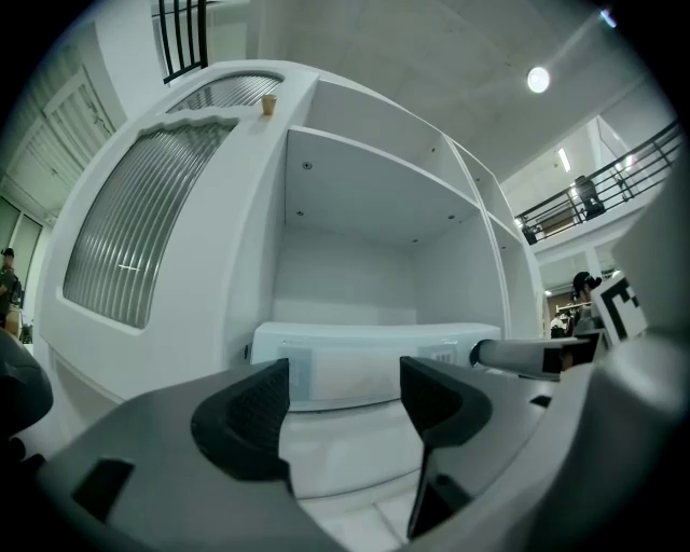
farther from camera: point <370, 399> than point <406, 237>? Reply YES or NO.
NO
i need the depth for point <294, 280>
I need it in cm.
I'd say 36.3 cm.
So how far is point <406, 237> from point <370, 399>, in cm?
The distance is about 41.0 cm.
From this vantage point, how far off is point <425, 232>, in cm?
Roughly 39.2 cm.
